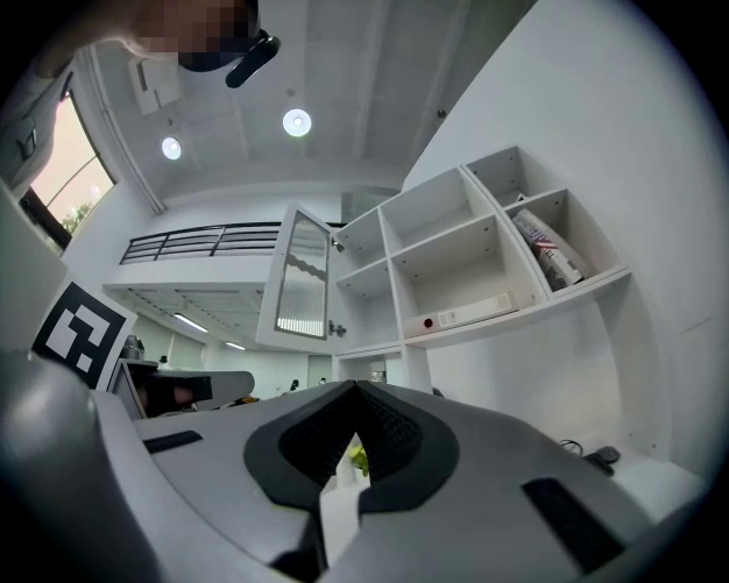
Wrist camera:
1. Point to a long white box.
x=468, y=313
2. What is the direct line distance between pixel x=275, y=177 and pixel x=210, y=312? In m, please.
3.50 m
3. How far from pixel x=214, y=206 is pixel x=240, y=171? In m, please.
1.07 m
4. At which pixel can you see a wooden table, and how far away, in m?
I don't see the wooden table anywhere in the frame.
